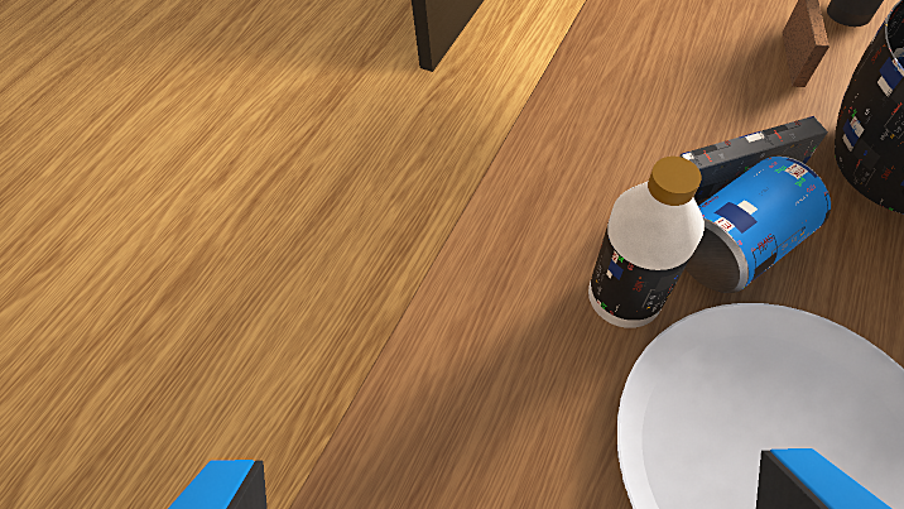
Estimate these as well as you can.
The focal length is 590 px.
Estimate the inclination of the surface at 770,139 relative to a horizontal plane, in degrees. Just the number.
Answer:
1
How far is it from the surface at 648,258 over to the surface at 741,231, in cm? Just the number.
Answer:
10.5
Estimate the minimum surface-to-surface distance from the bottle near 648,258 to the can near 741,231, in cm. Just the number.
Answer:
2.4
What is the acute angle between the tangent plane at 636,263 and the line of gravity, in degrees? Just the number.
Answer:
0
